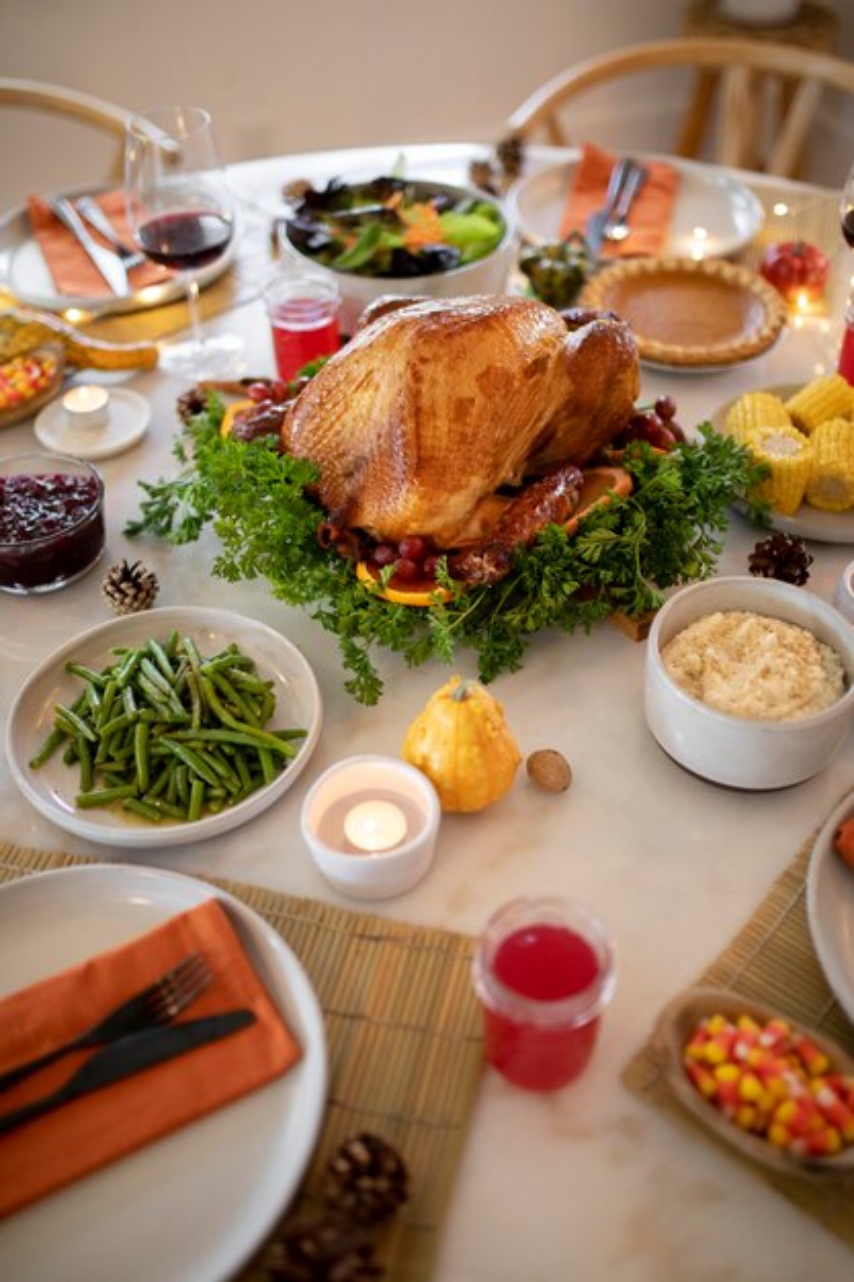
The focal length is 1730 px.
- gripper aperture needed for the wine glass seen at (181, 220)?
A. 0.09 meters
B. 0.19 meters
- A
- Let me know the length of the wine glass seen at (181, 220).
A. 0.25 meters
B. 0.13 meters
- A
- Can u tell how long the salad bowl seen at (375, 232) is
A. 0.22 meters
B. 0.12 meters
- A
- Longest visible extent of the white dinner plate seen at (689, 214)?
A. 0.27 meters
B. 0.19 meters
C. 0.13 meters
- A
